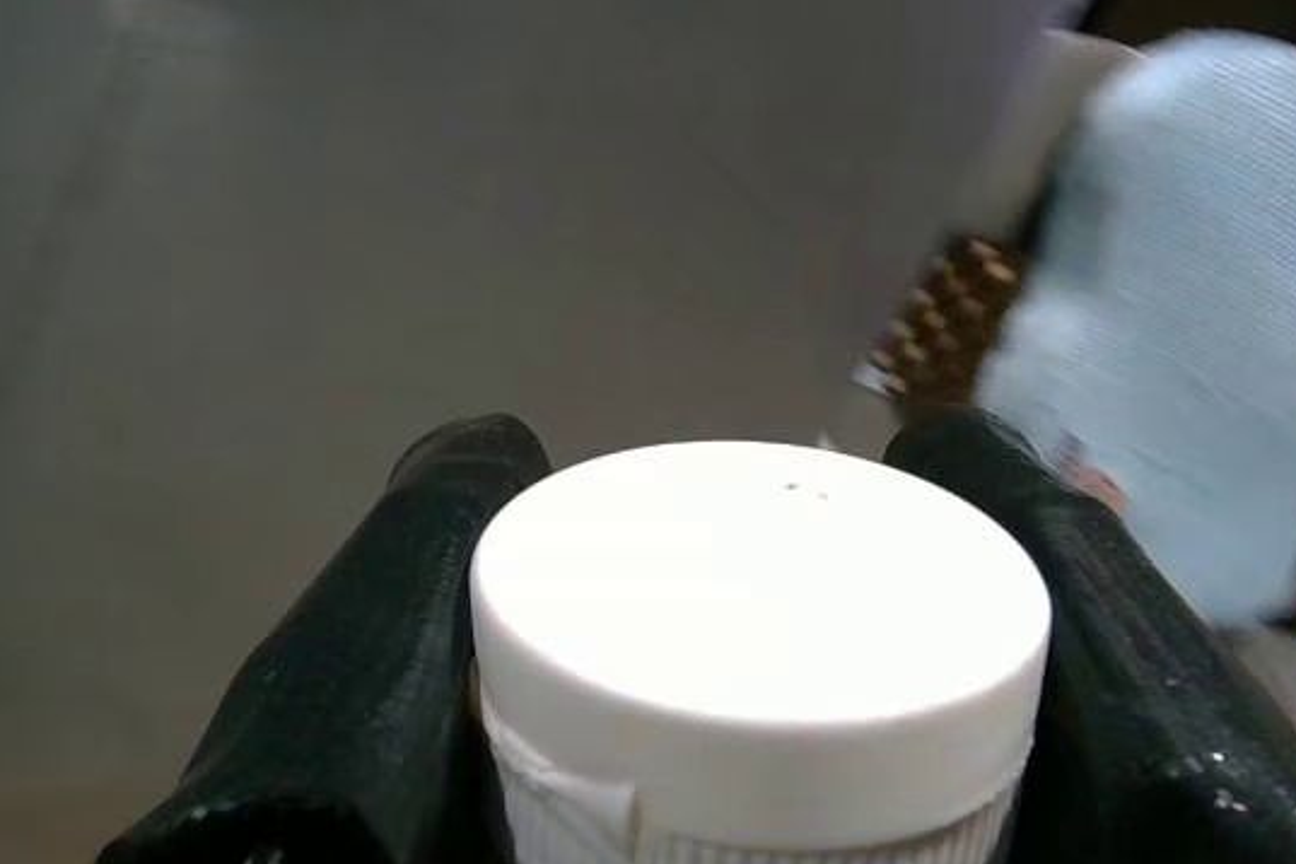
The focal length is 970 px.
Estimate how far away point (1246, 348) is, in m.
0.715
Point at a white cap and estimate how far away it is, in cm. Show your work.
Pixel: (759, 626)
Edge pixels: (481, 713), (1036, 713)
Apparent size = 1036 - 481 = 555 px
Actual size: about 3.4 cm
Distance = focal length * actual size / apparent size = 970 * 3.4 / 555 = 5.9 cm
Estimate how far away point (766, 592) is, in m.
0.062
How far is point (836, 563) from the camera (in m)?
0.064
